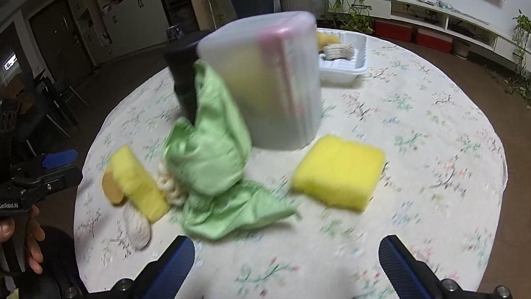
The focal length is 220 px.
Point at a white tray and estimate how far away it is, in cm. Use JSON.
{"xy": [336, 72], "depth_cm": 27.4}
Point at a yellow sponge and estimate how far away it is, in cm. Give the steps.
Pixel: (339, 172)
Edge pixels: (301, 162), (377, 183)
Size in the image = sqrt((377 - 301)**2 + (183 - 162)**2) = 79 px
Actual size ~ 6.5 cm
Depth = focal length * actual size / size in the image = 220 * 6.5 / 79 = 18.1 cm
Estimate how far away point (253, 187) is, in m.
0.17
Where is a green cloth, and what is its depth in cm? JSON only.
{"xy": [207, 154], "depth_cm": 14.4}
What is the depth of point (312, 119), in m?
0.22
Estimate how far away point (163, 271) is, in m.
0.08
